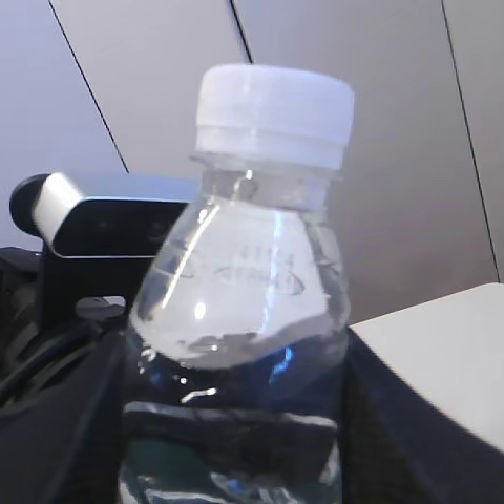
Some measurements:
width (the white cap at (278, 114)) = 0.7 inches
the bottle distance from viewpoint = 3.5 inches
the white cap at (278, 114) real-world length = 1.2 inches
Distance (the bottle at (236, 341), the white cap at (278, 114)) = 1.6 inches
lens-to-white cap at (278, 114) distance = 3.7 inches
